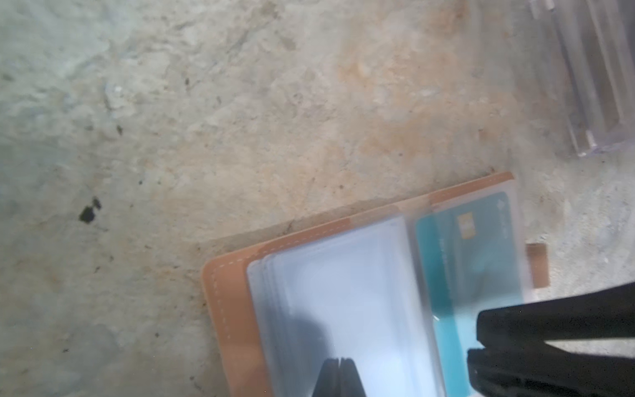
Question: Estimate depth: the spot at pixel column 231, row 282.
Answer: Approx. 9.9 cm.

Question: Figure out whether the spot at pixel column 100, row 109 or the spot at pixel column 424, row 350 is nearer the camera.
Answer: The spot at pixel column 100, row 109.

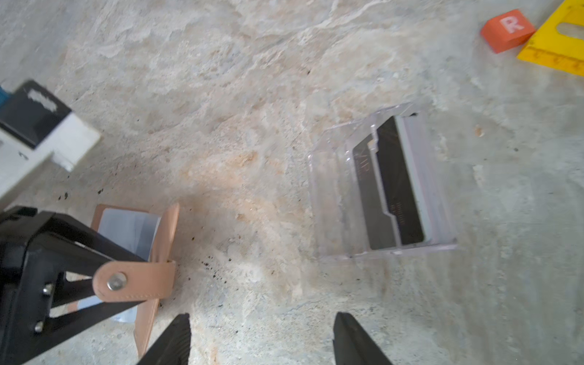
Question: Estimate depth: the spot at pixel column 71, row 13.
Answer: Approx. 36.9 cm.

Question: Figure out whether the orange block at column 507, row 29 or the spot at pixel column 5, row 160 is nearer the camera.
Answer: The spot at pixel column 5, row 160.

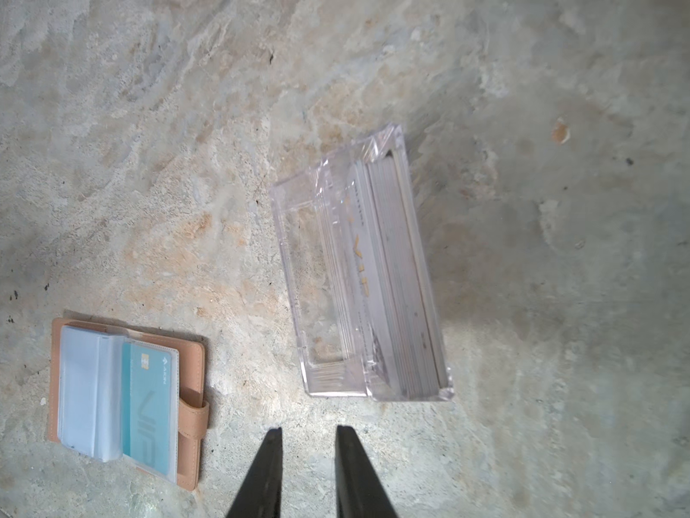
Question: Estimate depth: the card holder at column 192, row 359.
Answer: Approx. 20.5 cm.

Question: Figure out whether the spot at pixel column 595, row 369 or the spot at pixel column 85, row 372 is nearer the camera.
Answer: The spot at pixel column 595, row 369.

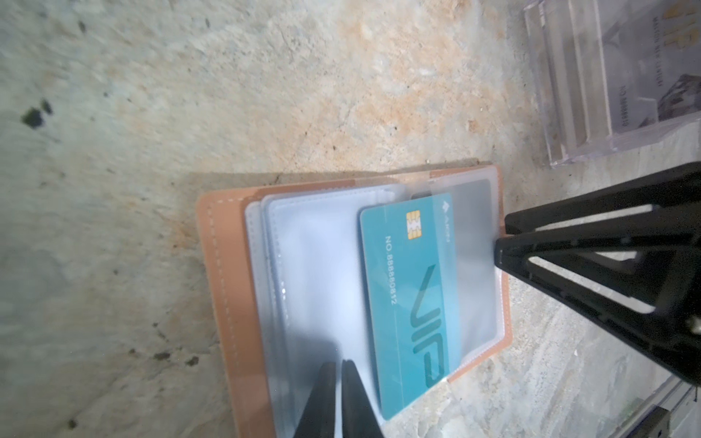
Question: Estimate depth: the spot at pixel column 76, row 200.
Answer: Approx. 6.4 cm.

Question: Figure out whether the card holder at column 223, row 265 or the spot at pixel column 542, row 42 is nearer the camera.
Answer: The card holder at column 223, row 265.

